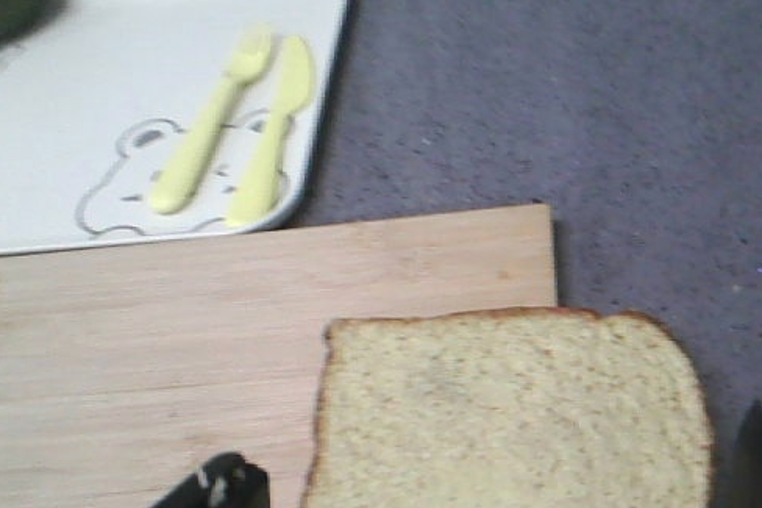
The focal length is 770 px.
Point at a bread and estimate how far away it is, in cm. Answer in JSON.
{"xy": [511, 466], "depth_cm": 26.8}
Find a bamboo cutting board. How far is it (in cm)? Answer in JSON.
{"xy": [144, 360], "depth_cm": 33.4}
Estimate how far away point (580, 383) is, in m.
0.283
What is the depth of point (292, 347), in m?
0.330
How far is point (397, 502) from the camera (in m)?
0.266
